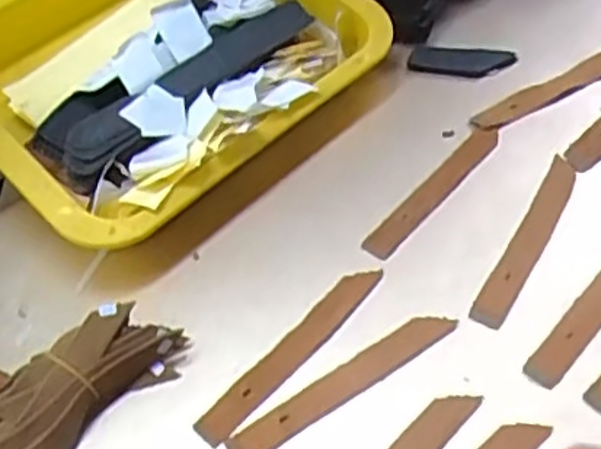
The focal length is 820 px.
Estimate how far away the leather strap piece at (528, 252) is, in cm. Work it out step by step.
Opposite edges: (571, 166), (482, 324)
Physical span ≈ 9.8 cm
Span in pixels = √((571 − 482)² + (324 − 166)²) = 181 px
Distance from the camera = focal length × physical span / span in pixels = 820 × 9.8 / 181 = 44.4 cm
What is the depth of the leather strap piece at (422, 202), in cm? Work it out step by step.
Opposite edges: (494, 129), (371, 254)
Physical span ≈ 10.2 cm
Span in pixels = √((494 − 371)² + (254 − 129)²) = 175 px
Distance from the camera = focal length × physical span / span in pixels = 820 × 10.2 / 175 = 47.8 cm
